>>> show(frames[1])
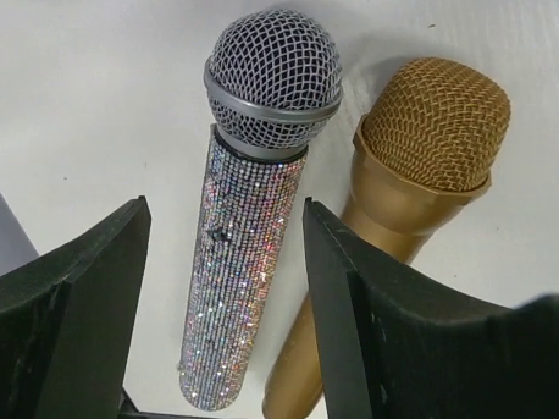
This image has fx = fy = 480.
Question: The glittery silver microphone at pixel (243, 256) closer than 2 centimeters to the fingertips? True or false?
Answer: False

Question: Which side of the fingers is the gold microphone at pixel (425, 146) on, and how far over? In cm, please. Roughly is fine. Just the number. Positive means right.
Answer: +6

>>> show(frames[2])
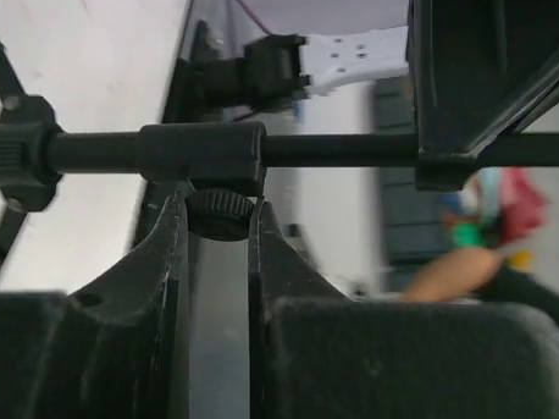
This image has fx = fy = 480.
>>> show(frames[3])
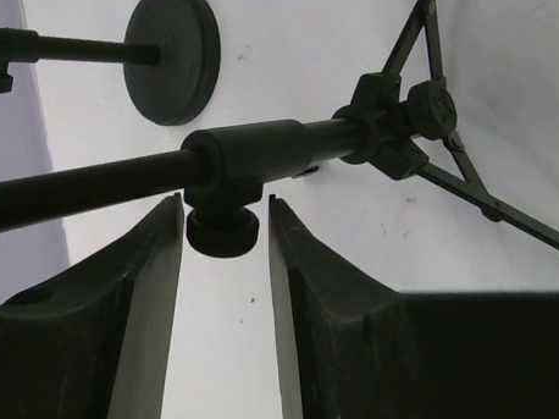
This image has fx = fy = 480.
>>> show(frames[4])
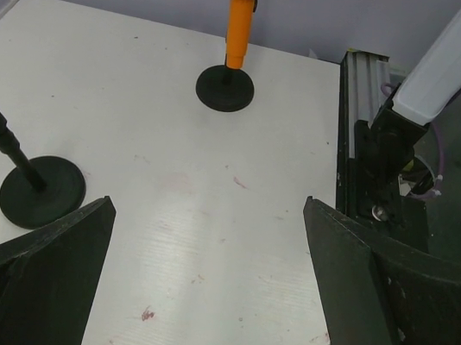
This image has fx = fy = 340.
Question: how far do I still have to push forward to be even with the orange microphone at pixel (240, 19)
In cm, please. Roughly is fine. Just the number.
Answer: 37

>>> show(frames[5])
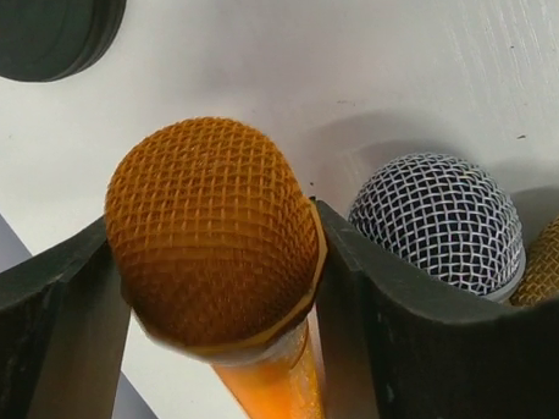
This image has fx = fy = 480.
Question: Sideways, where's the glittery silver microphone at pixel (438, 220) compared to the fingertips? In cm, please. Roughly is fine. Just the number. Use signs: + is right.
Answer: +6

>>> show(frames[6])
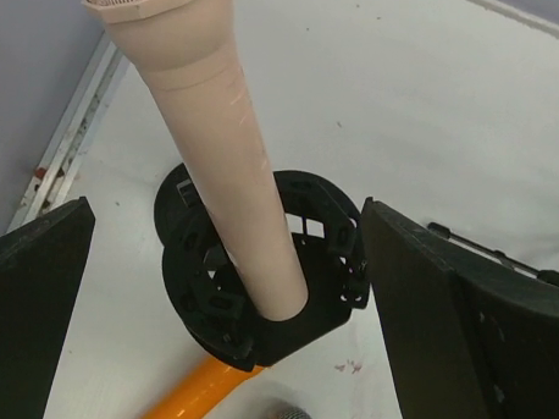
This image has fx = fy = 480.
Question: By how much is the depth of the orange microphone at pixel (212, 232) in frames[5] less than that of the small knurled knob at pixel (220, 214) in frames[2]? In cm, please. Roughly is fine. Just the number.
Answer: 4

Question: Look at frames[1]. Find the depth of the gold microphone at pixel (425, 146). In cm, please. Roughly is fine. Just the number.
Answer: 15

